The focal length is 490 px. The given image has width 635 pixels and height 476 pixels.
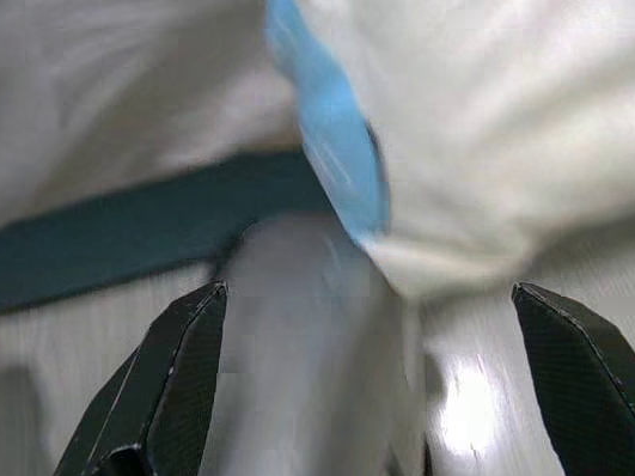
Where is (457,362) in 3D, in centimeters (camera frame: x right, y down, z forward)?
(13.2, 11.8, 45.3)

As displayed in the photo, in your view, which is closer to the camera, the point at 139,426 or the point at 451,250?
the point at 139,426

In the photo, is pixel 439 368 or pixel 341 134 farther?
pixel 439 368

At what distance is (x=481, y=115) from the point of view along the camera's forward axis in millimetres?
118

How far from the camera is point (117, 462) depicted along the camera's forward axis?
0.068 meters

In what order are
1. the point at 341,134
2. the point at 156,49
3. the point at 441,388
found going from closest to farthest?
the point at 341,134
the point at 156,49
the point at 441,388

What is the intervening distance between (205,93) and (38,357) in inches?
17.08

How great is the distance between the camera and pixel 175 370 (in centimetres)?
8.0

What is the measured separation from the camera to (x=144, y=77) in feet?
0.750

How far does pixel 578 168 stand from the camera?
125mm

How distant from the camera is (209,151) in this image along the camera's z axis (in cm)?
27.9

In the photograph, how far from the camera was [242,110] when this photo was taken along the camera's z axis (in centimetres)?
25.4

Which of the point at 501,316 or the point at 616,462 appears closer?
the point at 616,462

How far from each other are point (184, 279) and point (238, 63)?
343 millimetres

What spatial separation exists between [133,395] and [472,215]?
0.331 ft

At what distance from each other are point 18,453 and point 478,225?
55.2cm

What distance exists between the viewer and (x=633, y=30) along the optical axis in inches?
4.16

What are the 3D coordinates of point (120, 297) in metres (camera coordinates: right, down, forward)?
(-0.217, 0.065, 0.538)

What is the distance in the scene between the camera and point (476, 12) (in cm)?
10.7

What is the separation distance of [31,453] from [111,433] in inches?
21.21

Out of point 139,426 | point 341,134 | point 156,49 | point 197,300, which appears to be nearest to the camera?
point 139,426

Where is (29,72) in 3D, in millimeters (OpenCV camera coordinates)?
(-129, -74, 219)

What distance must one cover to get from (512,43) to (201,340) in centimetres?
9.4
